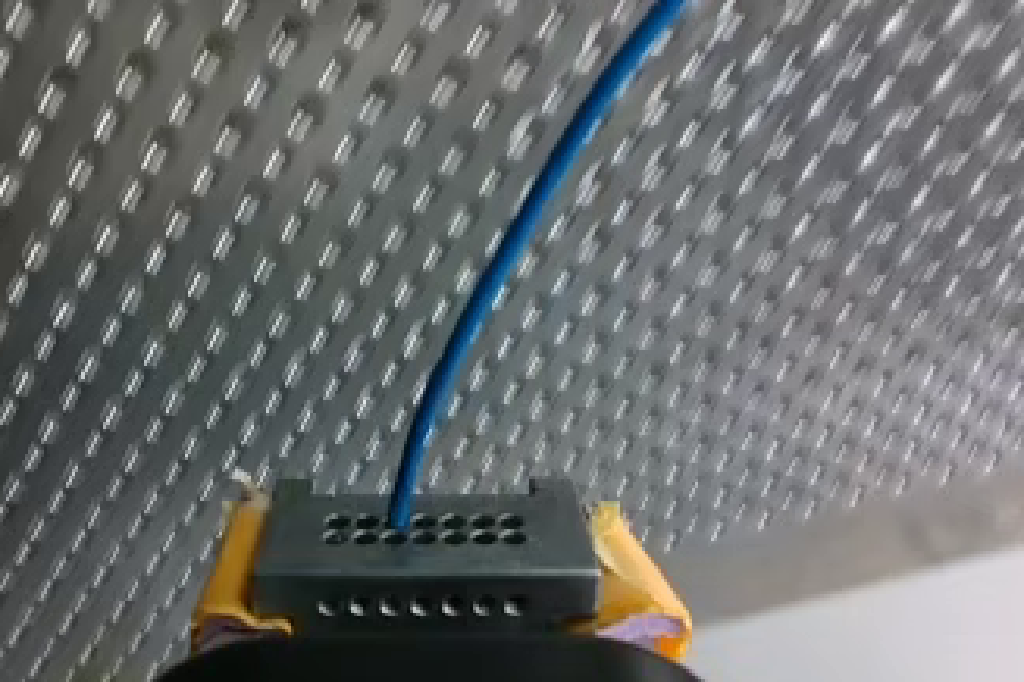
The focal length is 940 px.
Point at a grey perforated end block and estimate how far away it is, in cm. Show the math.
Pixel: (490, 567)
Endpoints: (258, 555), (593, 555)
Span in the image = 593 - 258 = 335 px
True span ≈ 4.0 cm
Distance = focal length * true span / span in the image = 940 * 4.0 / 335 = 11.2 cm
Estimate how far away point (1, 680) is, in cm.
37.8
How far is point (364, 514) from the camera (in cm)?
12.0
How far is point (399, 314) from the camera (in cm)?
30.2
